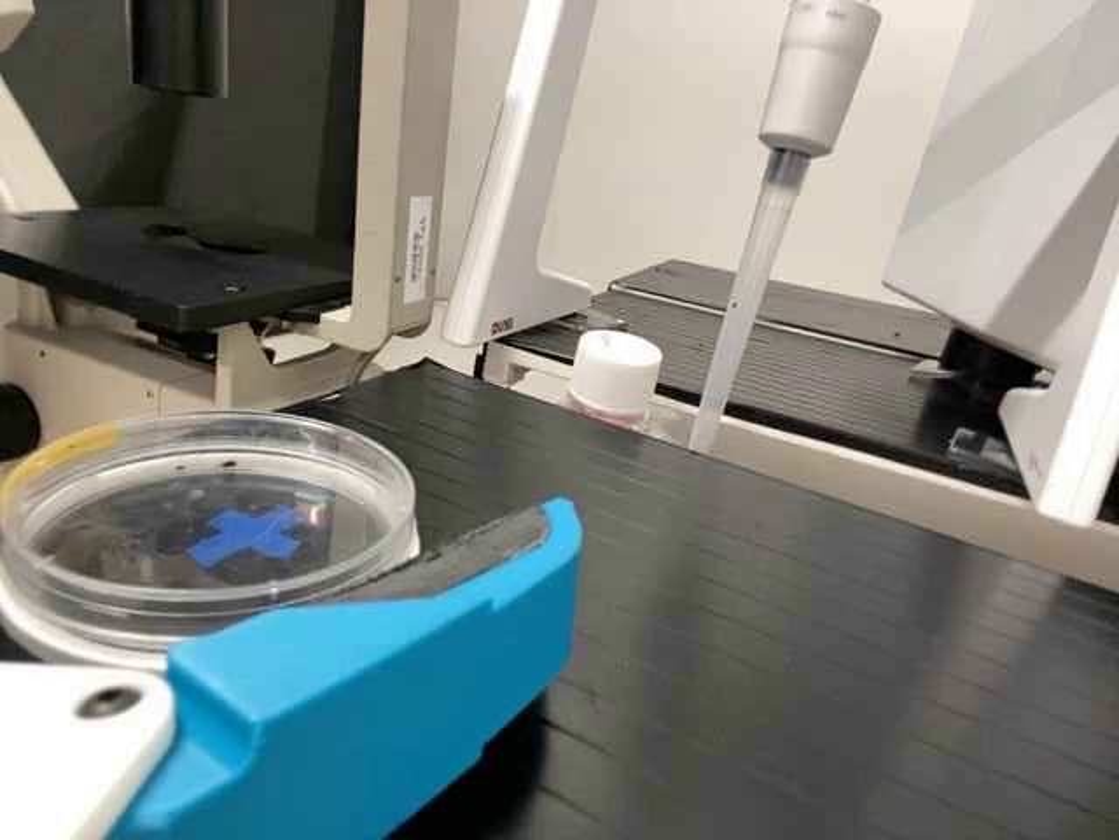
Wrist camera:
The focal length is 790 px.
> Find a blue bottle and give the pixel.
I'd need a view that shows the blue bottle, and this one doesn't.
> Locate a white-capped bottle and estimate the distance from the camera (inches).
(x=616, y=371), 13.6 inches
